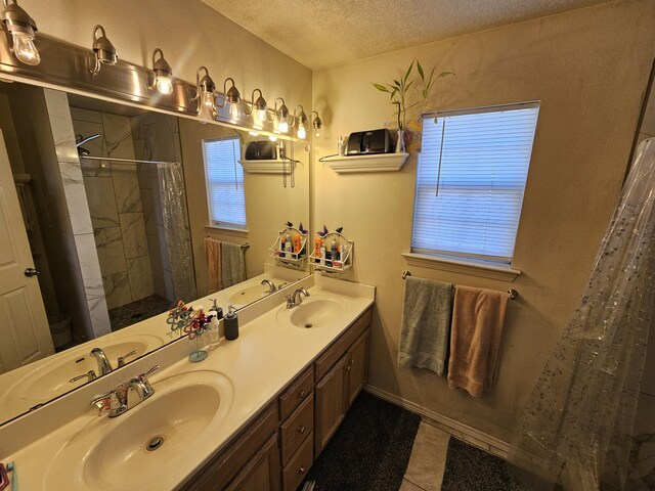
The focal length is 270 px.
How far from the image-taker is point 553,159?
133cm

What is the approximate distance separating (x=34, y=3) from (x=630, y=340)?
245 centimetres

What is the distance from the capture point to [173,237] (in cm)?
126

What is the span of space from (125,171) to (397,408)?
2215 mm

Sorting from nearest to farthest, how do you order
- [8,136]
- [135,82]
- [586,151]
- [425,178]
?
[8,136] < [135,82] < [586,151] < [425,178]

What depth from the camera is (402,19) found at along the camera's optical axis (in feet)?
4.32

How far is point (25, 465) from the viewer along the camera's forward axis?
30.4 inches

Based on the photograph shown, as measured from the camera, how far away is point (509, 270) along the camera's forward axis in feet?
4.86

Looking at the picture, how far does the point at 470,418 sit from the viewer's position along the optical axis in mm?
1779

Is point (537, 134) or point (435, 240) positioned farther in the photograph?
point (435, 240)

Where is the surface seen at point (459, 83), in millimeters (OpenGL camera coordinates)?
(724, 894, -1476)

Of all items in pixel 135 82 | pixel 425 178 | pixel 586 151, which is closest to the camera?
pixel 135 82

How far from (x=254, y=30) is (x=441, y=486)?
2708 millimetres

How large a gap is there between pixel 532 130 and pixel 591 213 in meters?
0.50

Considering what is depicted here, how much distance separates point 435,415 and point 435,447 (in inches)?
8.2

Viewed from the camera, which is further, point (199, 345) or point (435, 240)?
point (435, 240)

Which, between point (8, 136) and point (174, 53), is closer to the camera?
point (8, 136)

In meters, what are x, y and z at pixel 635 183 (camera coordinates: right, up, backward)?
(1.25, 0.25, -1.09)

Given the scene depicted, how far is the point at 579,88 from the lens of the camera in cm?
124

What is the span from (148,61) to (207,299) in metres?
1.07

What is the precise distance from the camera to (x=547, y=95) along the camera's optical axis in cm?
131

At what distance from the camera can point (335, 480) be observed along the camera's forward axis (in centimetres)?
150

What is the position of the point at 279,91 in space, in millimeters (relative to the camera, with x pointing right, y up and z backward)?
(-297, 962, -1673)
